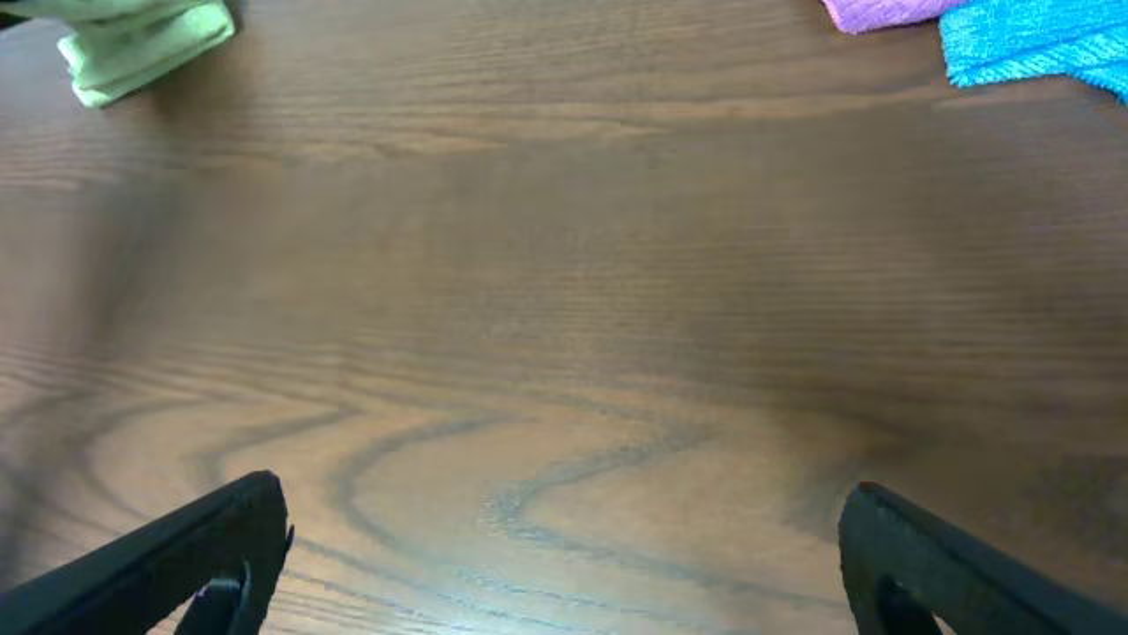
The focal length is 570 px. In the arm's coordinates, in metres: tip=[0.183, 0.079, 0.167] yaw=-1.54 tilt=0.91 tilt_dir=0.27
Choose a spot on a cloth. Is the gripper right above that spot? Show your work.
Cloth: at (1012, 37)
Where the gripper would land: (680, 565)
Offset right in the picture ≈ 0.185 m
Offset up in the picture ≈ 0.235 m
Picture right, in the arm's axes = (cos(yaw), sin(yaw)) = (cos(-1.54), sin(-1.54)) = (0.031, -1.000)
Picture up, in the arm's axes = (-sin(yaw), cos(yaw)) = (1.000, 0.031)
Move = offset right × picture right + offset up × picture up = 0.185 × (0.031, -1.000) + 0.235 × (1.000, 0.031) = (0.241, -0.178) m
Goal = tip + move = (0.183, 0.079) + (0.241, -0.178) = (0.424, -0.099) m
Distance to move = √(0.241² + (-0.178)²) = 0.300 m
Lined up (within 0.02 m)? 0.300 ≥ 0.02, so no
